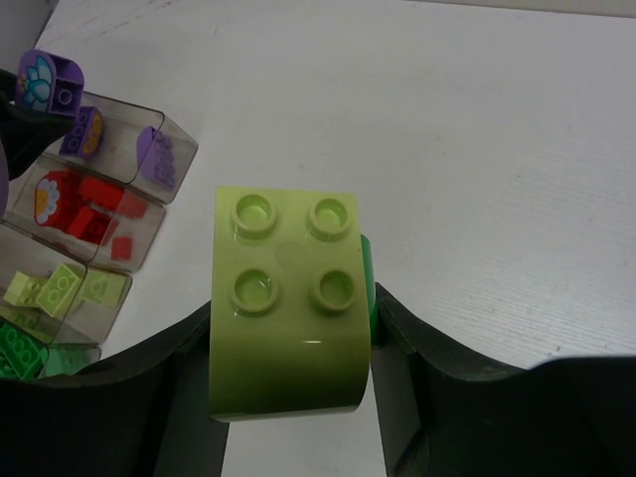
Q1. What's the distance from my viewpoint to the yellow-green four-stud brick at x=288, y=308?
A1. 9.9cm from the camera.

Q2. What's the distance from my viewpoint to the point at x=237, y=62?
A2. 43.9cm from the camera.

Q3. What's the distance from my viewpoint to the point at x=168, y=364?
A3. 7.7cm from the camera.

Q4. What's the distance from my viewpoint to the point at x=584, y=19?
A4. 33.9cm from the camera.

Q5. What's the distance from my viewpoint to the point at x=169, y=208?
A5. 41.4cm from the camera.

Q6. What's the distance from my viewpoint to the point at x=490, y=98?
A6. 34.7cm from the camera.

